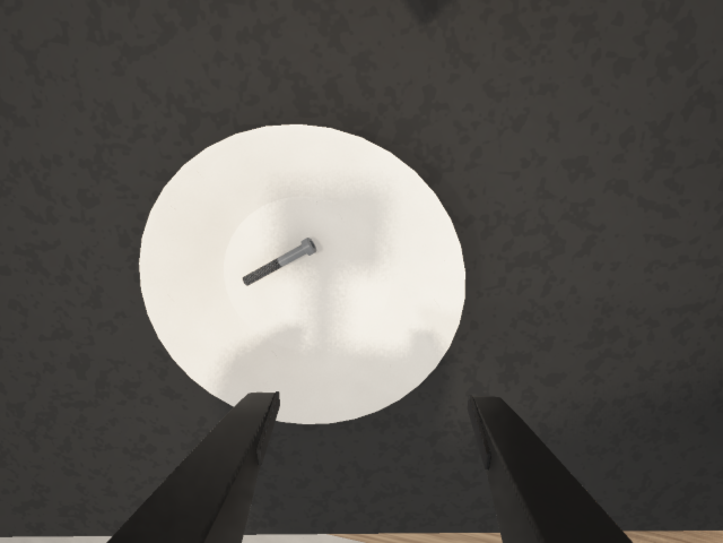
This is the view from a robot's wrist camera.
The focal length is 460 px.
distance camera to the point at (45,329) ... 23.4 cm
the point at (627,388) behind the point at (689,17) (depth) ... 6.4 cm
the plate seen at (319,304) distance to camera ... 22.1 cm
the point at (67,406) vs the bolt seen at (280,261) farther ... the point at (67,406)
